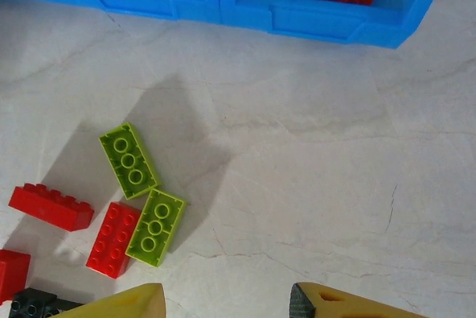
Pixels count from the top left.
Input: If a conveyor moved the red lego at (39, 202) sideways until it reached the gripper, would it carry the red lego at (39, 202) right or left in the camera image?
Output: right
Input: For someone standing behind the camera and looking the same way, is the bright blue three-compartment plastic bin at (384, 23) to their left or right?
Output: right
